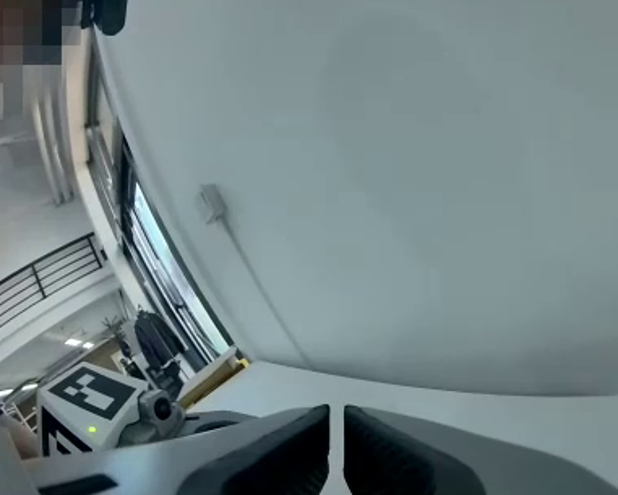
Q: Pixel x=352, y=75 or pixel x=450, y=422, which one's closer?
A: Pixel x=450, y=422
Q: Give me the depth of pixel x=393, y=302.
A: 389 millimetres
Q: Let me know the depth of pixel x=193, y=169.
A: 671 millimetres
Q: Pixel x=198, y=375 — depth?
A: 876 millimetres
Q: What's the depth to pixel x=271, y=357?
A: 767 millimetres
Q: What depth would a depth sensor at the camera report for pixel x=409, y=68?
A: 262 millimetres
